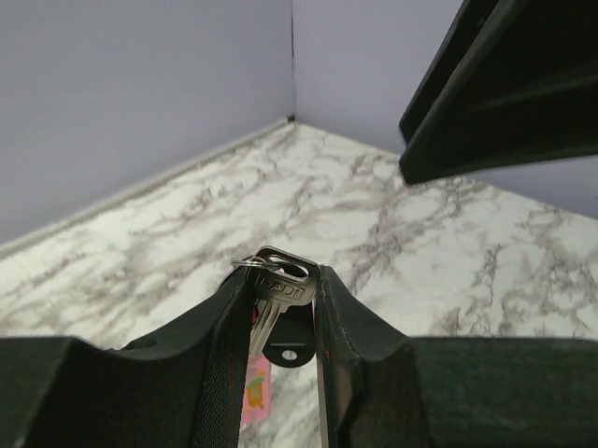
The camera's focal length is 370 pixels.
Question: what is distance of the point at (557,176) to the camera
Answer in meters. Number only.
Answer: 0.584

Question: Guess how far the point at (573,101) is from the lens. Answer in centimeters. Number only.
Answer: 11.4

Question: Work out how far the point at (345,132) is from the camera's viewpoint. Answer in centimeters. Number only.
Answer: 81.0

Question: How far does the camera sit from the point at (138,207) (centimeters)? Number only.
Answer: 57.4

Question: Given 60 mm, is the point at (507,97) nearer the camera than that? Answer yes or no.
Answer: no

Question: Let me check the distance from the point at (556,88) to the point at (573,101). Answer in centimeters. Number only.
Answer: 0.9

